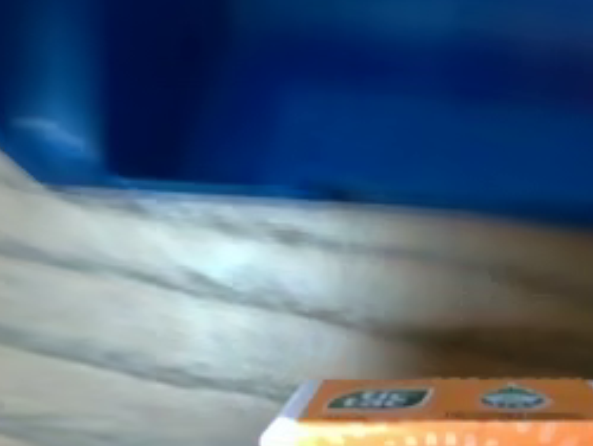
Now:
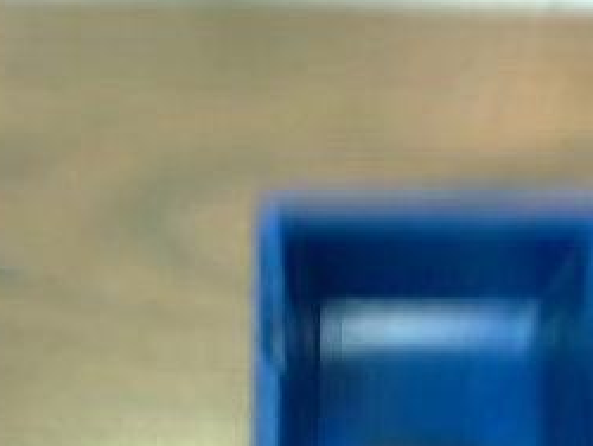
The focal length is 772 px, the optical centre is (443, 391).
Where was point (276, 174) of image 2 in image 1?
out of view
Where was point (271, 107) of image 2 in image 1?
out of view
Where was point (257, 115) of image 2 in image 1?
out of view
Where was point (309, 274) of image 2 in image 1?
out of view
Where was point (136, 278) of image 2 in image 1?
out of view
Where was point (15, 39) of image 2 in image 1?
out of view
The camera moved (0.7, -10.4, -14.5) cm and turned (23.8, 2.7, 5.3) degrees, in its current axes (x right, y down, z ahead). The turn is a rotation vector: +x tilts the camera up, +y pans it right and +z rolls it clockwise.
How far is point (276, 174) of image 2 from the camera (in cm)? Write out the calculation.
Same point in image 1: out of view, so can't triangulate
Estimated depth ≈ 29.7 cm
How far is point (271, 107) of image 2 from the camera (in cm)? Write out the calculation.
Same point in image 1: out of view, so can't triangulate
Estimated depth ≈ 30.1 cm
